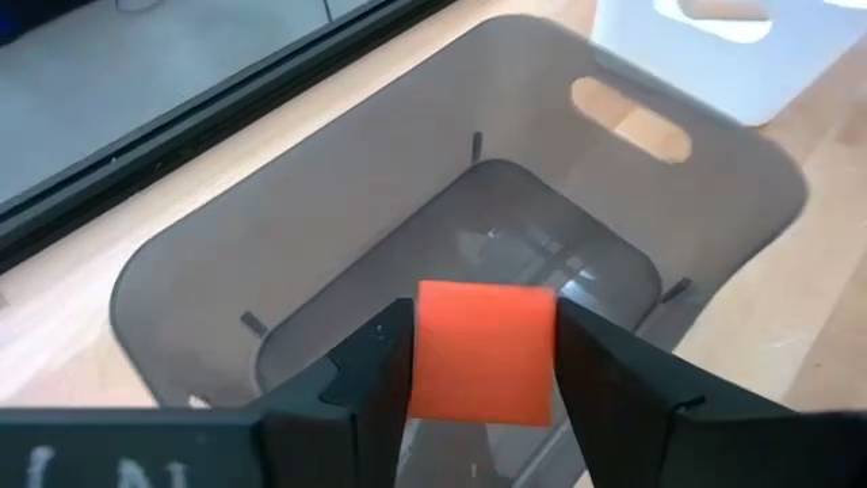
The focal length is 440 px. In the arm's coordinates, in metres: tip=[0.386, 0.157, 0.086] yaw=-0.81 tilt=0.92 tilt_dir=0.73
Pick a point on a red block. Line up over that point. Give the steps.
Red block: at (482, 349)
Spot straight below the gripper: (477, 324)
Error right in the picture ~ 0.000 m
Error up in the picture ~ -0.010 m
Picture right, in the arm's axes = (cos(yaw), sin(yaw)) = (cos(-0.81), sin(-0.81)) = (0.689, -0.724)
Picture up, in the arm's axes = (-sin(yaw), cos(yaw)) = (0.724, 0.689)
Move = error right * picture right + error up * picture up = 0.000 * (0.689, -0.724) + (-0.010) * (0.724, 0.689) = (-0.007, -0.007) m
New position = tip + move = (0.386, 0.157) + (-0.007, -0.007) = (0.379, 0.150) m
Length of the move = sqrt((-0.007)**2 + (-0.007)**2) = 0.010 m
Lined up before the move (within 0.02 m)? 0.010 < 0.02, so yes
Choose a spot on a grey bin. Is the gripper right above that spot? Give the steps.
Grey bin: at (705, 204)
Spot straight below the gripper: (477, 324)
Error right in the picture ~ 0.099 m
Error up in the picture ~ 0.066 m
Picture right, in the arm's axes = (cos(yaw), sin(yaw)) = (cos(-0.81), sin(-0.81)) = (0.689, -0.724)
Picture up, in the arm's axes = (-sin(yaw), cos(yaw)) = (0.724, 0.689)
Move = error right * picture right + error up * picture up = 0.099 * (0.689, -0.724) + 0.066 * (0.724, 0.689) = (0.116, -0.026) m
New position = tip + move = (0.386, 0.157) + (0.116, -0.026) = (0.502, 0.131) m
Length of the move = sqrt(0.116**2 + (-0.026)**2) = 0.119 m
Lined up (within 0.02 m)? 0.119 >= 0.02, so no
